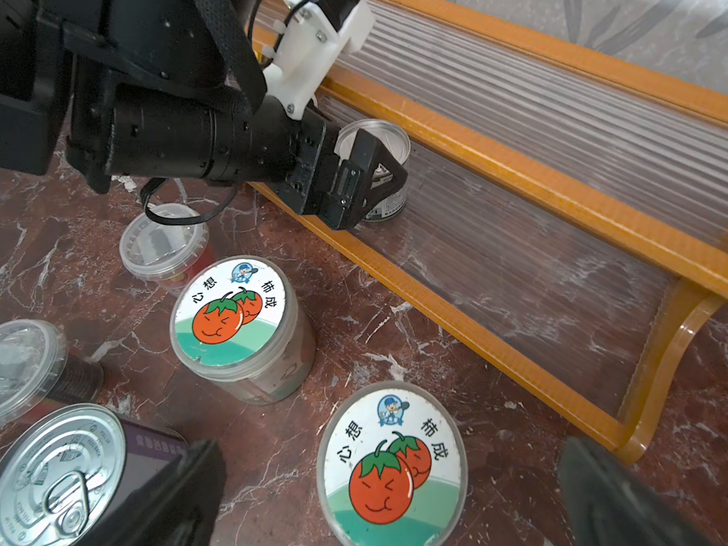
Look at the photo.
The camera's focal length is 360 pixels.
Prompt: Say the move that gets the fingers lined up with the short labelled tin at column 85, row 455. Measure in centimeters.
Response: left by 18.0, down by 10.7

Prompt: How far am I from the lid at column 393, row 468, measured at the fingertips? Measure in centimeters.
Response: 11.9

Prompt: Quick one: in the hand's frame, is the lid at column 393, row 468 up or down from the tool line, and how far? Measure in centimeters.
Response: down by 10.1

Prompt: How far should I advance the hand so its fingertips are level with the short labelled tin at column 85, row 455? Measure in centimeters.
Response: 7.3

